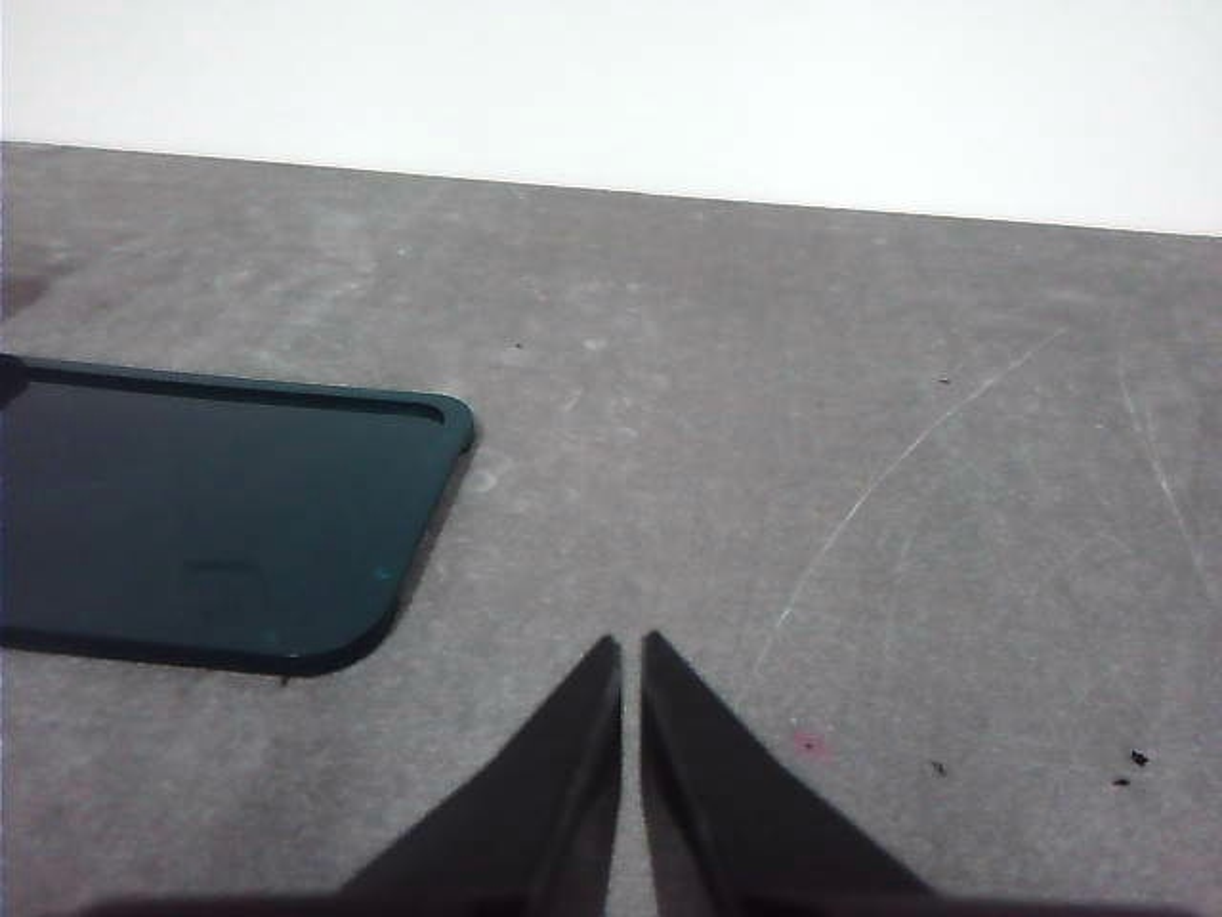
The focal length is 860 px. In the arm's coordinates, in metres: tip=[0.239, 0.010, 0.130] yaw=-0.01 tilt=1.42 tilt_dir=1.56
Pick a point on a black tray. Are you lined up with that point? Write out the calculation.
Black tray: pixel (193, 526)
Spot straight below the gripper: below the picture
Error right in the picture ≈ -0.157 m
Error up in the picture ≈ 0.168 m
Picture right, in the arm's axes = (cos(yaw), sin(yaw)) = (cos(-0.01), sin(-0.01)) = (1.000, -0.010)
Picture up, in the arm's axes = (-sin(yaw), cos(yaw)) = (0.010, 1.000)
Move = error right × picture right + error up × picture up = -0.157 × (1.000, -0.010) + 0.168 × (0.010, 1.000) = (-0.155, 0.170) m
Goal = tip + move = (0.239, 0.010) + (-0.155, 0.170) = (0.084, 0.180) m
Length of the move = √((-0.155)² + 0.170²) = 0.230 m
Lined up (within 0.02 m)? 0.230 ≥ 0.02, so no
